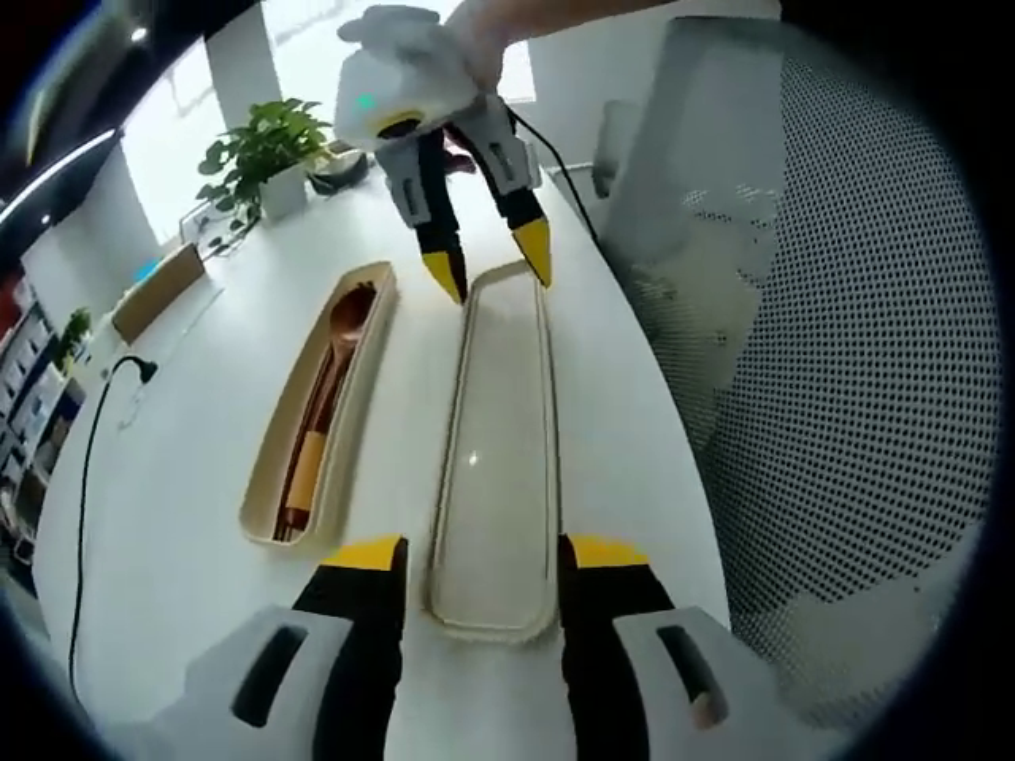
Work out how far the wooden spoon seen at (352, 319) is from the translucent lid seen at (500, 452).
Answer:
Roughly 0.151 m.
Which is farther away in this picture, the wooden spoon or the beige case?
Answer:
The wooden spoon.
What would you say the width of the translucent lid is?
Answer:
Roughly 0.055 m.
